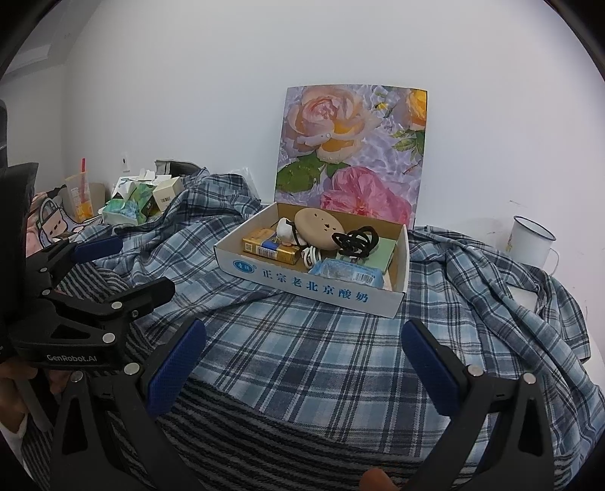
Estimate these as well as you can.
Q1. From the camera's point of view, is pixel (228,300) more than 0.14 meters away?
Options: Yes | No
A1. Yes

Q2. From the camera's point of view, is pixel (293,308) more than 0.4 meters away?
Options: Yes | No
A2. No

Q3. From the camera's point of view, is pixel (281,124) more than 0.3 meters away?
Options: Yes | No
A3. Yes

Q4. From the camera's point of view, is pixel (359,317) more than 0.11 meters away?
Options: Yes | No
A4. Yes

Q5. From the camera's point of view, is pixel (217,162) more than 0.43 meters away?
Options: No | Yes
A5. Yes

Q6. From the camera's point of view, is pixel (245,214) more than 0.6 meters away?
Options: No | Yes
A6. No

